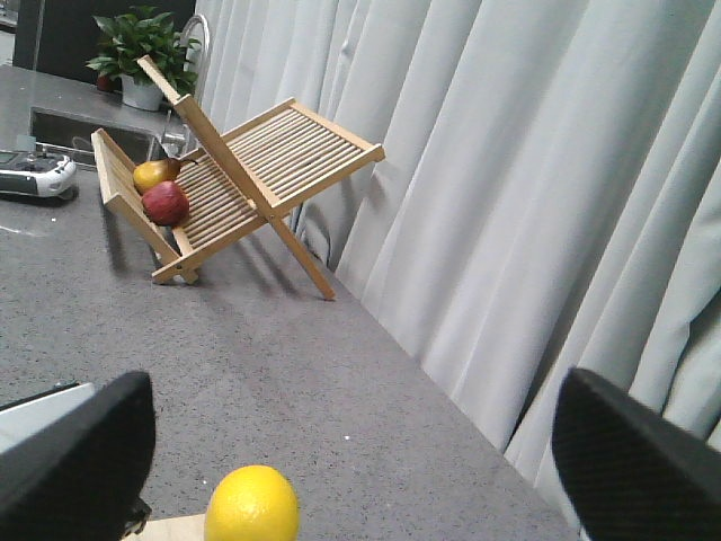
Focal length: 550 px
Query: What is the projected distance from the fingertips to the lemon along the approach direction, in mm?
Result: 189
Query: Could you tell me the side and height adjustment to line the gripper up with the lemon, in mm? Positive means left and down.
Result: (71, 207)
